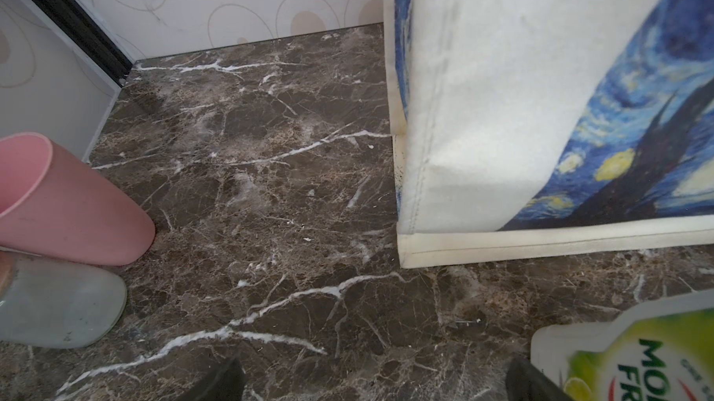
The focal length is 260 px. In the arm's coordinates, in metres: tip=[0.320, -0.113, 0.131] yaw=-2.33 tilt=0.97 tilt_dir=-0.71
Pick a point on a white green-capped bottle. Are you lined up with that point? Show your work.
White green-capped bottle: at (652, 375)
Going straight down, the gripper lands at: (387, 373)
Offset right in the picture: about 0.108 m
Offset up in the picture: about -0.002 m
Picture right, in the arm's axes = (cos(yaw), sin(yaw)) = (cos(-2.33), sin(-2.33)) = (-0.688, -0.725)
Picture up, in the arm's axes = (-sin(yaw), cos(yaw)) = (0.725, -0.688)
Move = offset right * picture right + offset up * picture up = 0.108 * (-0.688, -0.725) + (-0.002) * (0.725, -0.688) = (-0.076, -0.077) m
Target = tip + move = (0.320, -0.113) + (-0.076, -0.077) = (0.244, -0.190) m
Length of the move = sqrt((-0.076)^2 + (-0.077)^2) = 0.108 m
Lined up (within 0.02 m)? 0.108 >= 0.02, so no
